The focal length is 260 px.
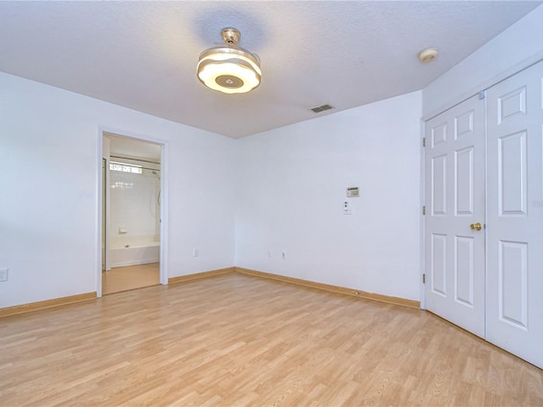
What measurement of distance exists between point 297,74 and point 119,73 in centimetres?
186

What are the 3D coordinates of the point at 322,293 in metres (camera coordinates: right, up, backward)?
(0.69, -1.25, -3.63)

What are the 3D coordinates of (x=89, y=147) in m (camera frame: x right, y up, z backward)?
(-2.34, 0.72, -3.23)

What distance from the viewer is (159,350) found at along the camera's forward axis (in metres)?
1.99

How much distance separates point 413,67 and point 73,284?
4492mm

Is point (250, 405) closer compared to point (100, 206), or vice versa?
point (250, 405)

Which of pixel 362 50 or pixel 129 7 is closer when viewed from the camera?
pixel 129 7

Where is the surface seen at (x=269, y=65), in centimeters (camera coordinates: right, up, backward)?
(-3, 135, -255)

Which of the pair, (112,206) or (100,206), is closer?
(100,206)

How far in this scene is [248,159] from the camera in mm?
5011

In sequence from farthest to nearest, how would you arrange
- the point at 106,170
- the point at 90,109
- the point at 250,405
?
the point at 106,170, the point at 90,109, the point at 250,405

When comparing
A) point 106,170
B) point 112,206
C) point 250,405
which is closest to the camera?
point 250,405

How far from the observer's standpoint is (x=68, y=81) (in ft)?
9.30

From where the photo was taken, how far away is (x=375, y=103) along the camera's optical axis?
11.3 ft

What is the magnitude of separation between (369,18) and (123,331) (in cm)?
330

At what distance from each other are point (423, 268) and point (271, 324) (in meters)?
1.83

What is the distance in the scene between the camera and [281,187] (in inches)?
176

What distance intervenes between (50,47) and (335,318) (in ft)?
12.2

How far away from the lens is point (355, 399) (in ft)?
4.94

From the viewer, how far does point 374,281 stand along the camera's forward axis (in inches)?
133

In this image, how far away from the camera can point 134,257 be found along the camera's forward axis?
222 inches

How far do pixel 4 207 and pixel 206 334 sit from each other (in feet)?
8.35

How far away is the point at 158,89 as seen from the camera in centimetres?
303
